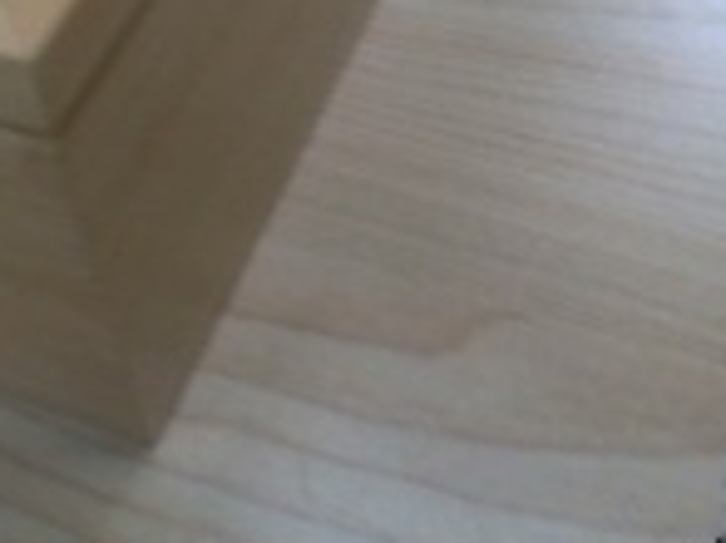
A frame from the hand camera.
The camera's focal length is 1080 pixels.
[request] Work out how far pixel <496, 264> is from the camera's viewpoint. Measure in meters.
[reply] 0.197 m
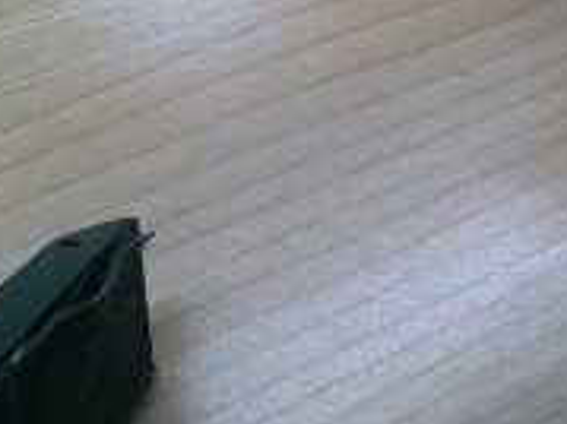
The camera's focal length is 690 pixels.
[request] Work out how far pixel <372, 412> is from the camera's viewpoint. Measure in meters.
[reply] 0.100 m
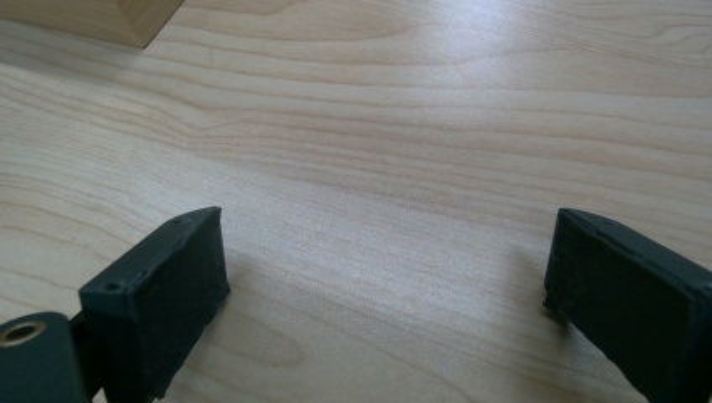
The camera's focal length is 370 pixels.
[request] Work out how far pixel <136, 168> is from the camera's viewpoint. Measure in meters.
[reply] 0.117 m
